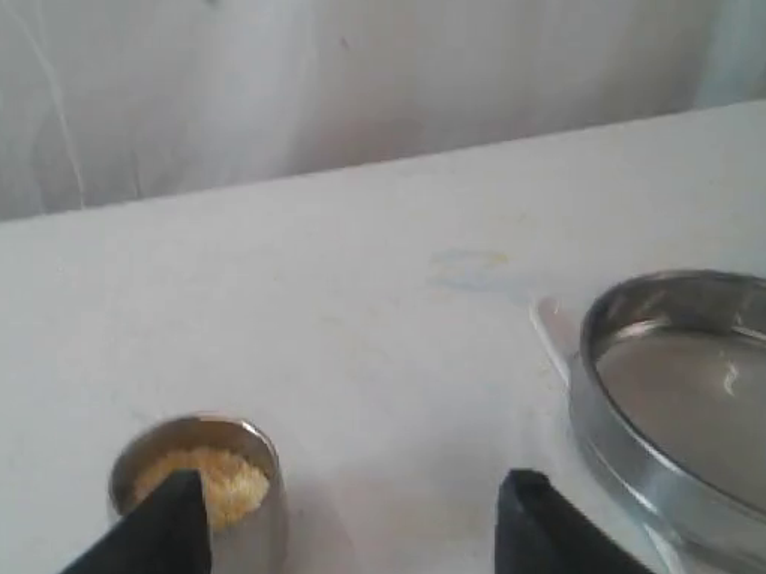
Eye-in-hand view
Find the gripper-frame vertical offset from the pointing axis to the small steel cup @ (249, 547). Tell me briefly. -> Shift 10.7 centimeters down.
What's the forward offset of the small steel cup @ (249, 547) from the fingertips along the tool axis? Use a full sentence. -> The approach depth from the fingertips to the small steel cup @ (249, 547) is about 13.5 centimeters.
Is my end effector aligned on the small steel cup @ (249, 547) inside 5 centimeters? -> no
